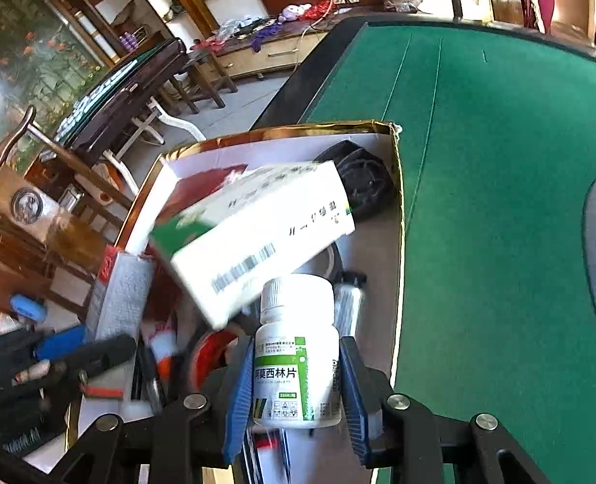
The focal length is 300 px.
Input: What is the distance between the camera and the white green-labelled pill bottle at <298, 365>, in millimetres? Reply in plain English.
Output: It's roughly 89 millimeters from the lens.
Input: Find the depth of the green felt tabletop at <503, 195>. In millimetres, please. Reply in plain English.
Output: I'd estimate 185 millimeters.
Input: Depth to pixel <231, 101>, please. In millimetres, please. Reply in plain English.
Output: Roughly 1961 millimeters.
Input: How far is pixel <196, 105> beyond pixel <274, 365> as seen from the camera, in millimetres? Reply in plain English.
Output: That's about 2082 millimeters.
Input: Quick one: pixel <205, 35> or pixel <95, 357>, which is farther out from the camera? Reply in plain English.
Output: My answer is pixel <205, 35>.
